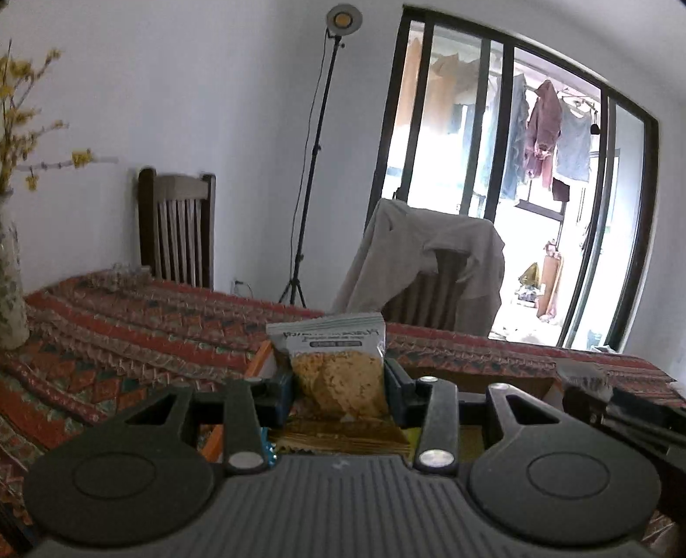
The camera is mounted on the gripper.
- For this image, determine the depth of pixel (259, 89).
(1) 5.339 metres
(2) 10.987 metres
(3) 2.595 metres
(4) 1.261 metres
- (4)
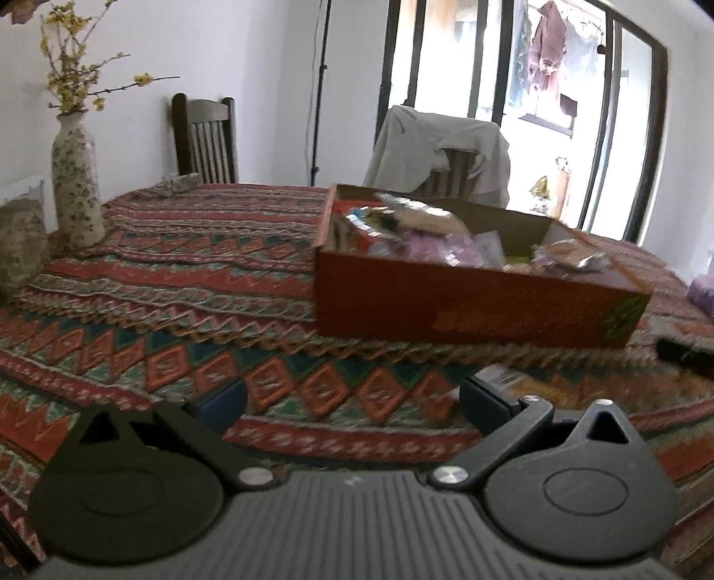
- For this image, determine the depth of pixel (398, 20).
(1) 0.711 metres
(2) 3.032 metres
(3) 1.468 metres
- (3)
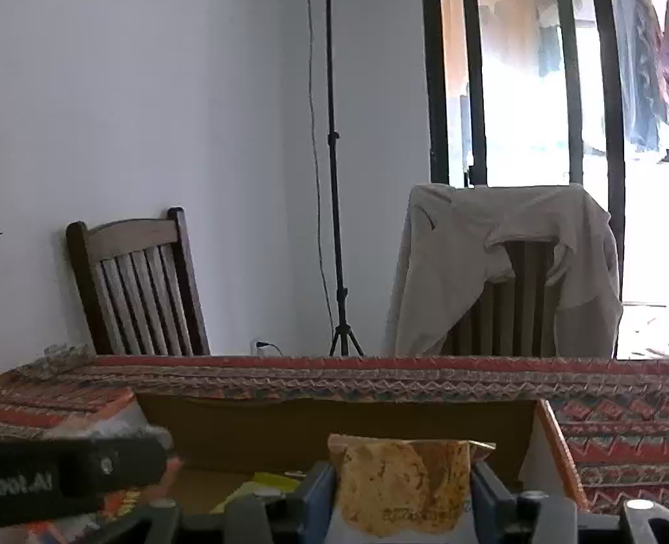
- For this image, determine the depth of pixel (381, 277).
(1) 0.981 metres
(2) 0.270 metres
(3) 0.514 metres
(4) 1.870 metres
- (4)
